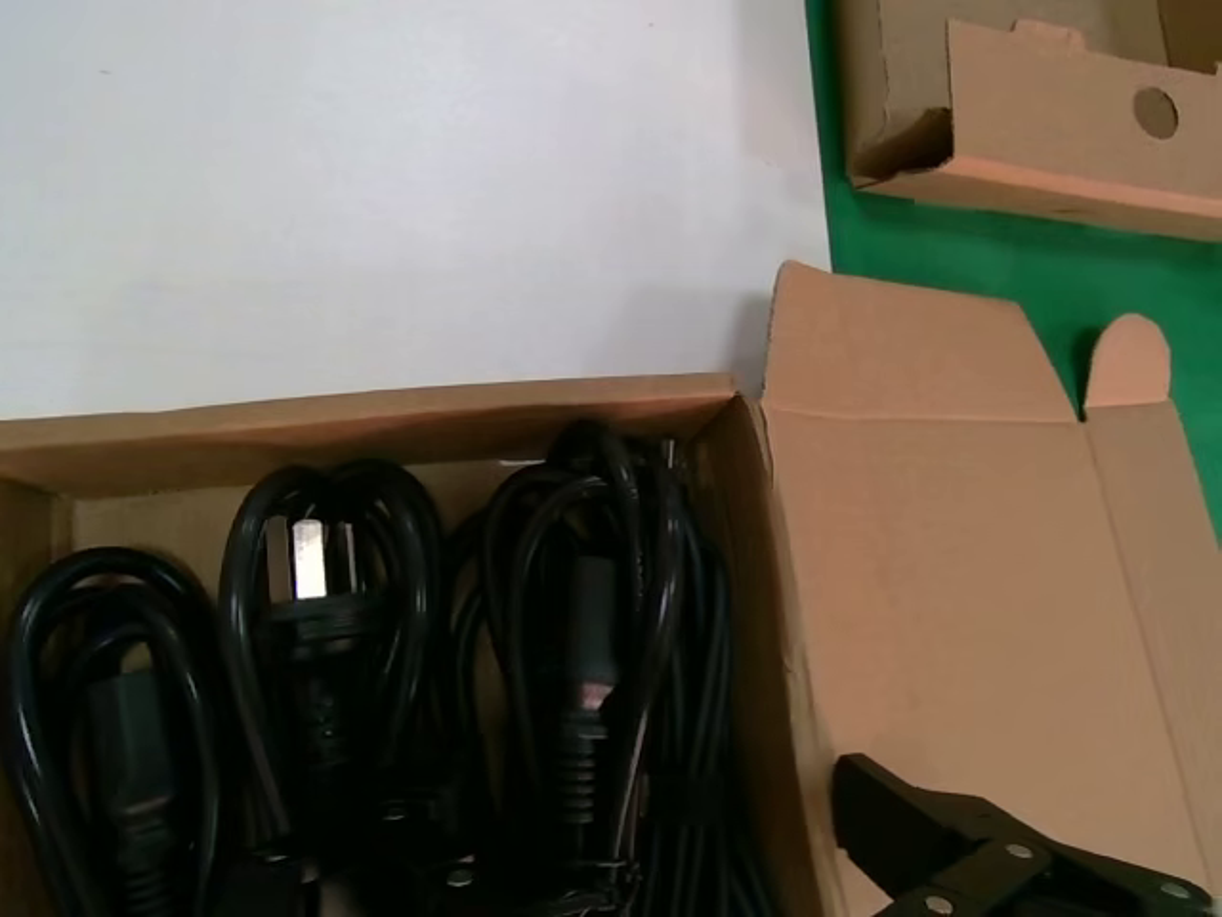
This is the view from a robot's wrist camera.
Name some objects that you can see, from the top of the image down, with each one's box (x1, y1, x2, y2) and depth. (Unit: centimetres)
- brown cardboard box: [838, 0, 1222, 239], 25.0 cm
- brown cardboard box: [0, 264, 1222, 917], 22.8 cm
- black power cable: [453, 422, 768, 917], 17.5 cm
- black power cable: [218, 460, 462, 875], 17.6 cm
- black power cable: [4, 548, 221, 917], 16.5 cm

